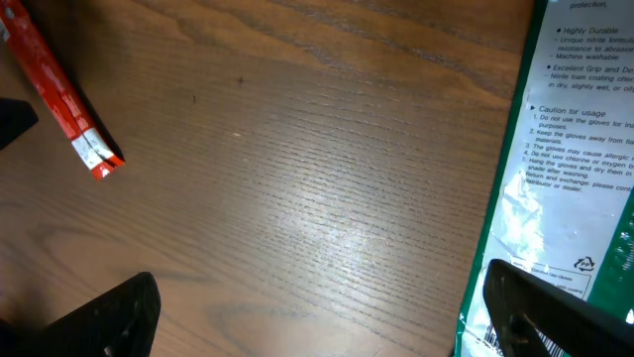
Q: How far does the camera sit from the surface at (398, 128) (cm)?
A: 18.2 cm
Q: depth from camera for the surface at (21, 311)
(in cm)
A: 37.9 cm
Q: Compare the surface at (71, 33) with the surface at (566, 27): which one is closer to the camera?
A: The surface at (566, 27)
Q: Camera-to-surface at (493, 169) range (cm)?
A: 17.3 cm
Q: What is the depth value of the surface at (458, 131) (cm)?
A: 17.3 cm
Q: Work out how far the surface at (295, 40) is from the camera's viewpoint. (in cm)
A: 18.4 cm
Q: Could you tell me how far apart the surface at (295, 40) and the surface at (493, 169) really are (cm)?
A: 13.1 cm
